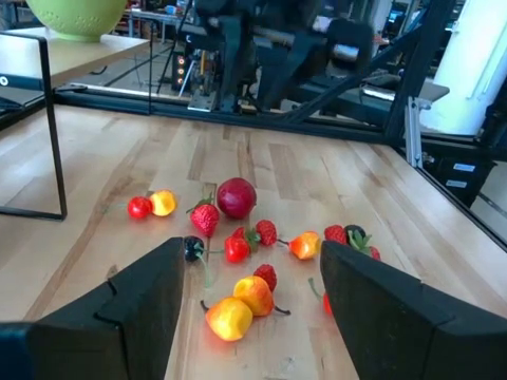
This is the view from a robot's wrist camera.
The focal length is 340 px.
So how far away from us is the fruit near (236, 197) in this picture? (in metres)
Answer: About 0.401 m.
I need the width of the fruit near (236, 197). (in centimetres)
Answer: About 4.7 cm.
